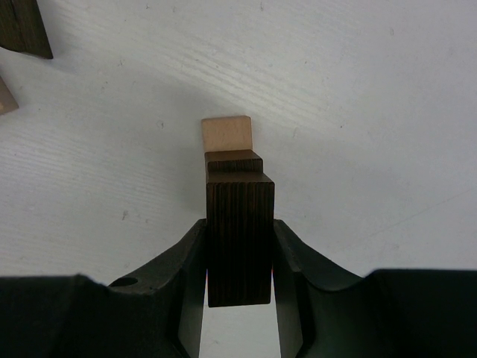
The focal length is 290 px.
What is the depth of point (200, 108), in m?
0.182
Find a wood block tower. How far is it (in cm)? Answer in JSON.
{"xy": [228, 136], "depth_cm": 17.6}
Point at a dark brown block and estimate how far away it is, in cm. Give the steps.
Position in the image: (238, 246)
Edges: (240, 159), (240, 305)
Size in pixels = 305 − 159 = 146 px
Real size ≈ 7.0 cm
Depth = focal length × real size ÷ size in pixels = 290 × 7.0 ÷ 146 = 13.9 cm
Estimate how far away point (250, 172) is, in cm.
14.8
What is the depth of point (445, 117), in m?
0.214
